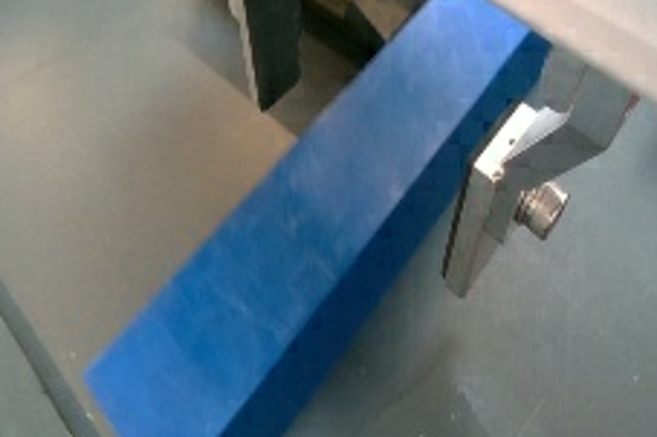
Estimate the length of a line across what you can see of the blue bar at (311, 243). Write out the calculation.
True span ≈ 5.2 cm
Endpoints: (249, 198), (383, 295)
Apparent span = √((383 - 249)² + (295 - 198)²) = 165 px
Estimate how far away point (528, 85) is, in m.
0.193
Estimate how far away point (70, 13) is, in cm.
24.8
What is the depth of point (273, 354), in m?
0.117
